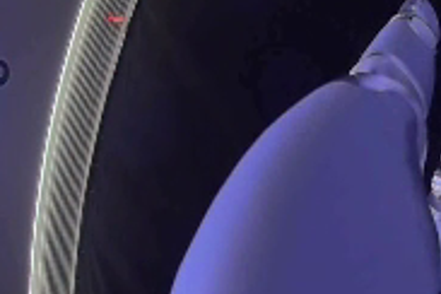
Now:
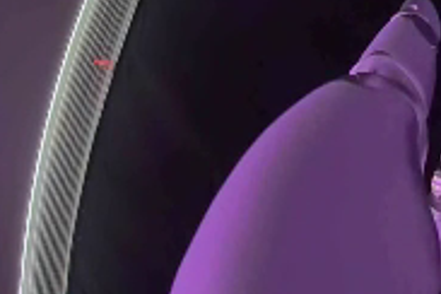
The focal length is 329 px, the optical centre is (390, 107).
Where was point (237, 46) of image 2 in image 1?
[252, 0]
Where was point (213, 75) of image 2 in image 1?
[227, 28]
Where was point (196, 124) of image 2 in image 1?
[210, 74]
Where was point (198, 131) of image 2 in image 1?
[212, 81]
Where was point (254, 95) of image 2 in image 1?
[268, 46]
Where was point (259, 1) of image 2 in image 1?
out of view
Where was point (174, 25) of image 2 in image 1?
out of view
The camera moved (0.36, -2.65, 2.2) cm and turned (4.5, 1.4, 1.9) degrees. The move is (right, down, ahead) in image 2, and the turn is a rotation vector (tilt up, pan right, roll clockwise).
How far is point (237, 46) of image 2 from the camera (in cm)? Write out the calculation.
Same point in image 1: (252, 0)
Lens distortion: too large to triangulate
Estimated depth ≈ 81.5 cm
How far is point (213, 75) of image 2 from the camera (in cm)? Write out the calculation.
Same point in image 1: (227, 28)
Lens distortion: too large to triangulate
Estimated depth ≈ 81.8 cm
